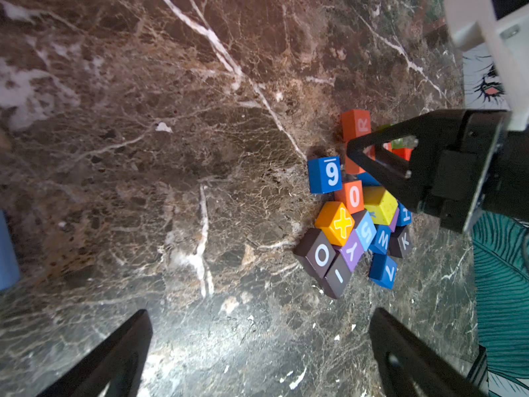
Sideways distance, fingertips to the blue block @ (383, 270)? [millimeters] Tell me briefly.
143 mm to the right or so.

I need the approach-axis distance from the fingertips to the blue block @ (383, 270). [millimeters] Tell me briefly.
Close to 130 mm.

